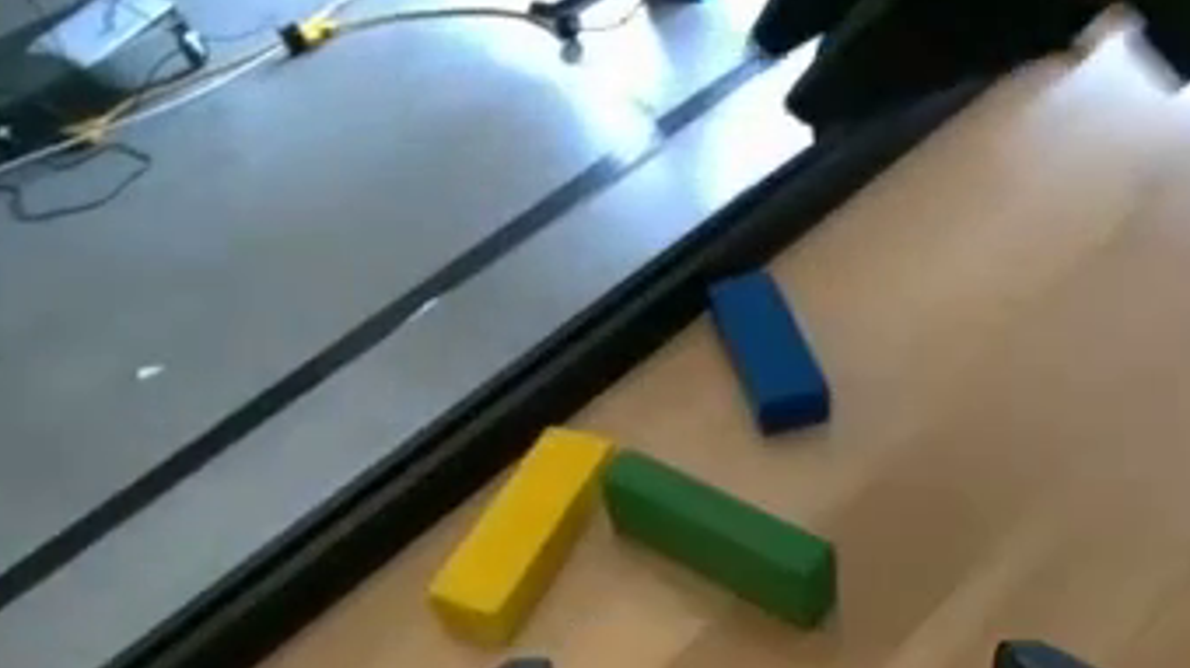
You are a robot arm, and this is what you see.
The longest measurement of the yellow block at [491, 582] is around 8 centimetres.
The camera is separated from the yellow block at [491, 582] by 33 centimetres.
